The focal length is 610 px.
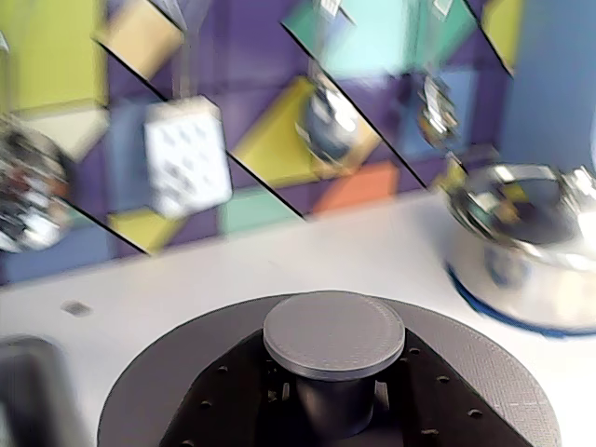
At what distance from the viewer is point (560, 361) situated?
25.4 cm

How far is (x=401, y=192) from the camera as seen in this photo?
1.354 ft

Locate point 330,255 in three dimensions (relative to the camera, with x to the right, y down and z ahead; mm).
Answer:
(6, 20, 339)

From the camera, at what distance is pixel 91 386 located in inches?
9.12

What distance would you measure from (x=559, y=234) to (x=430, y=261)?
8.4 centimetres

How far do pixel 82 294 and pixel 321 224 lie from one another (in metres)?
0.15

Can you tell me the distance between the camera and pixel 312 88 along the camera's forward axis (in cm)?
33.9

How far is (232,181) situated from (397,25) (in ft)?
0.43

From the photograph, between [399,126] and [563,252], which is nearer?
[563,252]

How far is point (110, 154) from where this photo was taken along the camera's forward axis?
0.29 meters

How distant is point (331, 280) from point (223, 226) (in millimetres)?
76

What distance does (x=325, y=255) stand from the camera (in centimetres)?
33.9

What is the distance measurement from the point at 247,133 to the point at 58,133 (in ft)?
0.33

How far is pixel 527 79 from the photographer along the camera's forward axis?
401 mm

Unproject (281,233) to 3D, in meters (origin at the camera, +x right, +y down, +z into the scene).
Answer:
(-0.022, 0.008, 0.362)

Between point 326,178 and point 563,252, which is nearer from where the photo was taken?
point 563,252

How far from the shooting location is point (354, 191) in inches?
15.33

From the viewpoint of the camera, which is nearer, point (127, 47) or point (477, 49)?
point (127, 47)

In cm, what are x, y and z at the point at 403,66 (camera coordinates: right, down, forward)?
(5.1, -9.3, 36.5)

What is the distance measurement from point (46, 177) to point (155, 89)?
7.1 centimetres

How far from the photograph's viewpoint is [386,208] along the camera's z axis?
1.315 ft
